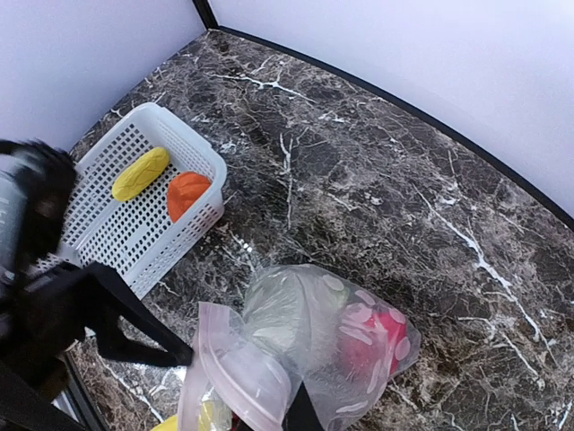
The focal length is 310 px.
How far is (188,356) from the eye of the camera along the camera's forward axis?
0.525 ft

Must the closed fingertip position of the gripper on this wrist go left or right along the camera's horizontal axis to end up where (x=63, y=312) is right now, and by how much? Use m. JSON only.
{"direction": "left", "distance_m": 0.120}

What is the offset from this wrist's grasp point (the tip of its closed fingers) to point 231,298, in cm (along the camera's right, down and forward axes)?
(-6.3, 5.9, 30.6)

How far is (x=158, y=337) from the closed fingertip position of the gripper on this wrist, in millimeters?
96

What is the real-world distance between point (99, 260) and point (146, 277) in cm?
16.7

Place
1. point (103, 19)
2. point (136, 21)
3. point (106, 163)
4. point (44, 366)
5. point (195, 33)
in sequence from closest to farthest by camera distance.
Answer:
point (44, 366)
point (106, 163)
point (103, 19)
point (136, 21)
point (195, 33)

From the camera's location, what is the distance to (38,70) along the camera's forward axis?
51.2 centimetres

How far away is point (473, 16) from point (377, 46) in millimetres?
188

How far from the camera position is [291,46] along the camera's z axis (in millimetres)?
607

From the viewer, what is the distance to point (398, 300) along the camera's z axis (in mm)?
349

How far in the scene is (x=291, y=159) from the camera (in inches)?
18.53

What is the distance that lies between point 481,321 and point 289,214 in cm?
29.8

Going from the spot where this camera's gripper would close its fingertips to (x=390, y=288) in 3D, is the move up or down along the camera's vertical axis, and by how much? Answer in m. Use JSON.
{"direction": "down", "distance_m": 0.038}

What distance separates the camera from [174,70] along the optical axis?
66.9 centimetres

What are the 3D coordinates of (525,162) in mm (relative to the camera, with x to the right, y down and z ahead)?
(374, -80, 358)

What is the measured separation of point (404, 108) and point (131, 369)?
1.988 feet

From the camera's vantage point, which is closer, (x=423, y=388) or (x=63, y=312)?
(x=63, y=312)

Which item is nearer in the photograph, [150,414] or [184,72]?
[150,414]

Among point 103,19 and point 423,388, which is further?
point 103,19

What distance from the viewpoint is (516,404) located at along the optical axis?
25.0 centimetres

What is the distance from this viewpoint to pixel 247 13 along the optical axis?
61.7 centimetres

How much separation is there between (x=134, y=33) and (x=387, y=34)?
2.031 ft

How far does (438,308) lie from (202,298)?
31.2 cm

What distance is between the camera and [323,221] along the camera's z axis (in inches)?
16.37

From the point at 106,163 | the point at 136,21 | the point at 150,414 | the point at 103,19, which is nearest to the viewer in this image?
the point at 150,414

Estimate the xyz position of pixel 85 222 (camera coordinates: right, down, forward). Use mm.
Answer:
(-355, 11, 490)

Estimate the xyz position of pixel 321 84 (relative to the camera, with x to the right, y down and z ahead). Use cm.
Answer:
(7.9, -24.0, 52.7)
